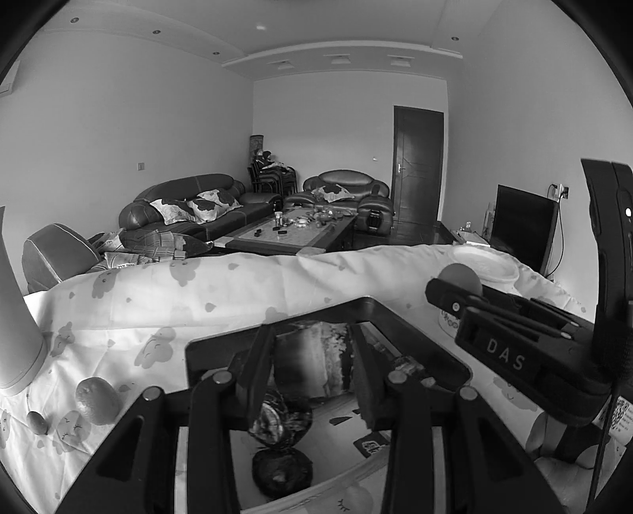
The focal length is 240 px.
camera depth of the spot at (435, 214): 13 ft
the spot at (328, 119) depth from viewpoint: 12 ft
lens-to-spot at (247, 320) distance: 1 ft
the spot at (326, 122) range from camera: 12 ft
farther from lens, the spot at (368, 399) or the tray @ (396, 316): the tray @ (396, 316)
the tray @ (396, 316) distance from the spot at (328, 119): 14 ft
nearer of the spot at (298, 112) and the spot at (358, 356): the spot at (358, 356)
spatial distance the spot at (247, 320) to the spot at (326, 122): 14 ft
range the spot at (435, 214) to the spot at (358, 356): 15 ft
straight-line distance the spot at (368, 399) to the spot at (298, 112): 15 ft
